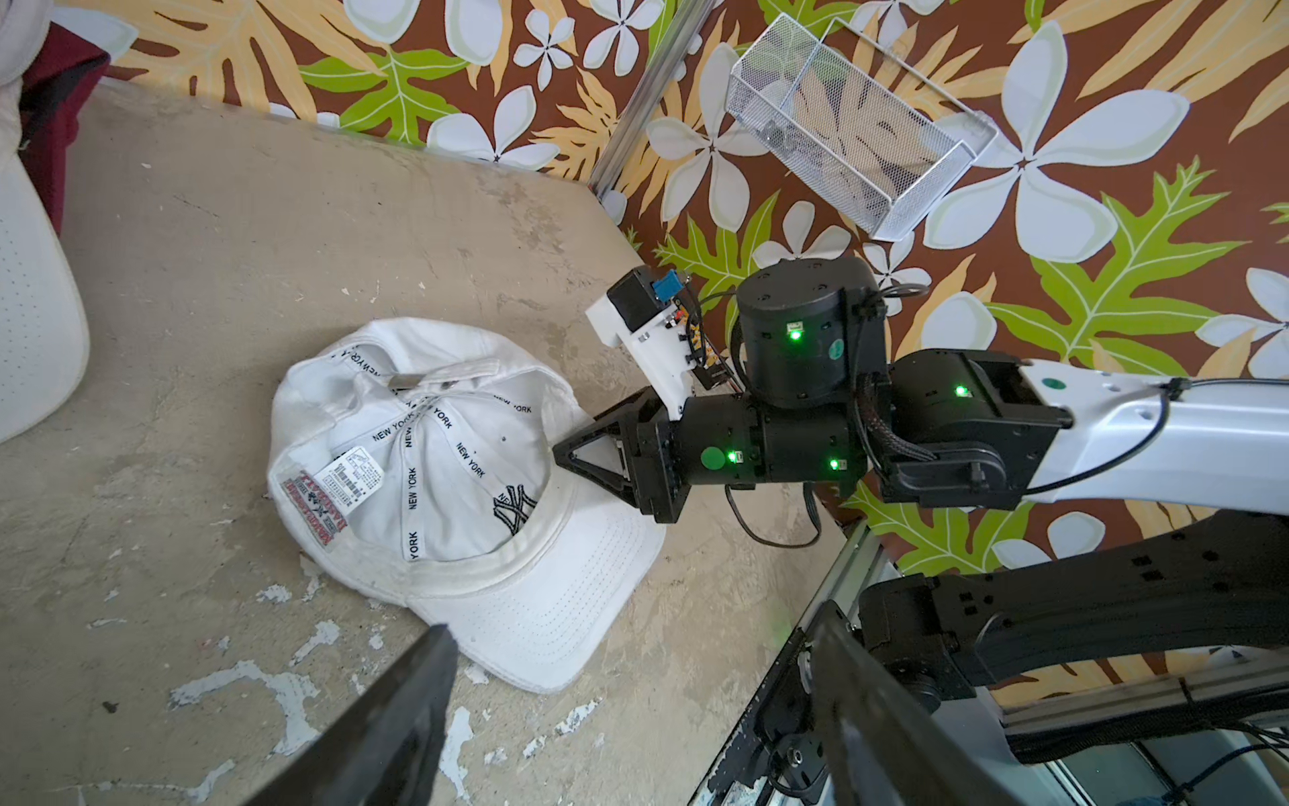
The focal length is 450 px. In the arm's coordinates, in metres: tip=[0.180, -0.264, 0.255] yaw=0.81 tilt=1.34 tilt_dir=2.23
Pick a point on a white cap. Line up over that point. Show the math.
White cap: at (481, 539)
Where the gripper would land: below the image
Error right in the image ≈ 0.011 m
Error up in the image ≈ 0.143 m
Image right, in the arm's axes = (cos(yaw), sin(yaw)) = (cos(0.81), sin(0.81)) = (0.689, 0.724)
Image up, in the arm's axes = (-sin(yaw), cos(yaw)) = (-0.724, 0.689)
Move = error right × image right + error up × image up = 0.011 × (0.689, 0.724) + 0.143 × (-0.724, 0.689) = (-0.096, 0.106) m
Target = tip + move = (0.180, -0.264) + (-0.096, 0.106) = (0.084, -0.158) m
Distance to move = √((-0.096)² + 0.106²) = 0.143 m
Lined up to begin with (within 0.02 m)? 0.143 ≥ 0.02, so no
